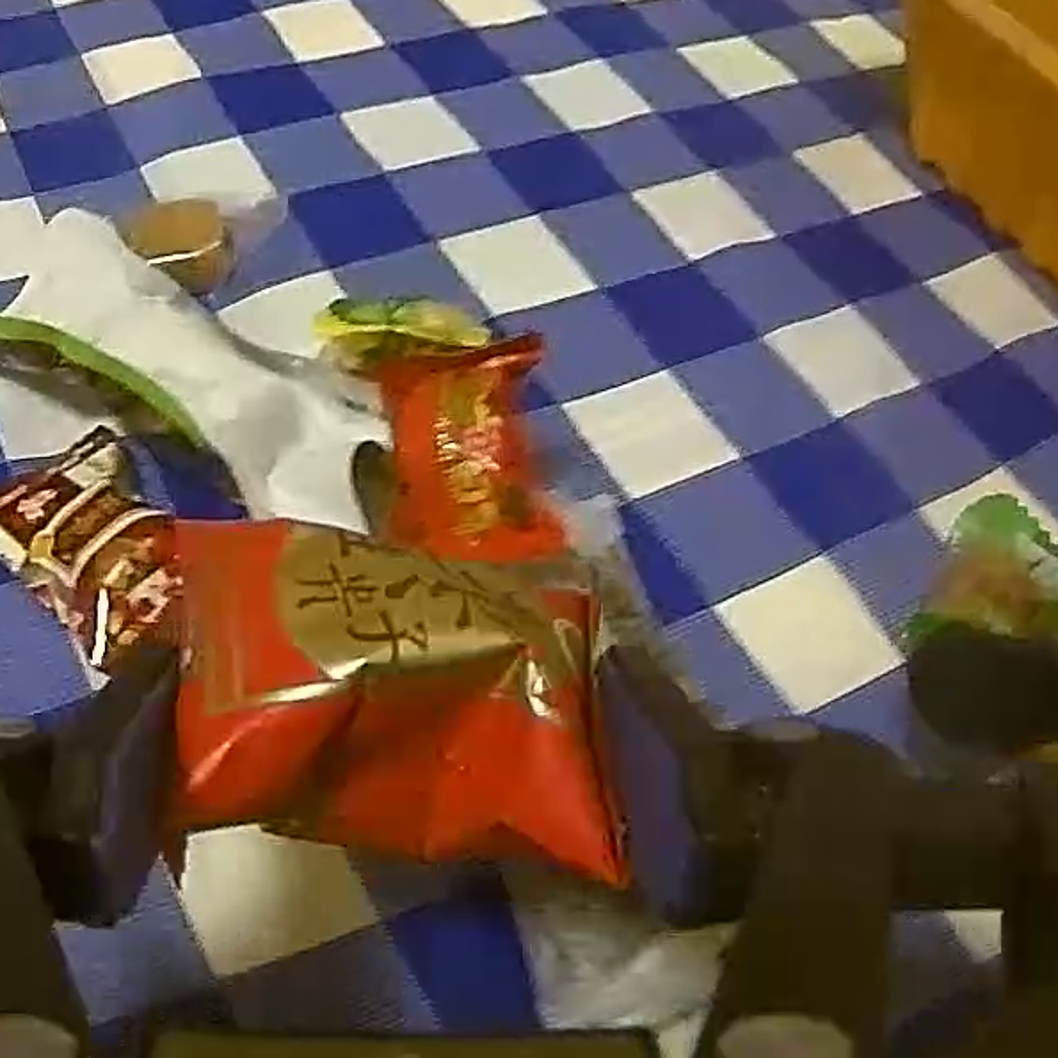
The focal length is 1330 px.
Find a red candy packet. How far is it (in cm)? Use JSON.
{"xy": [367, 696], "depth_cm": 13.2}
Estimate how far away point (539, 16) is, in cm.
38.5
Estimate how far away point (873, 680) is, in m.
0.226
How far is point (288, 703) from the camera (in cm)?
13.1
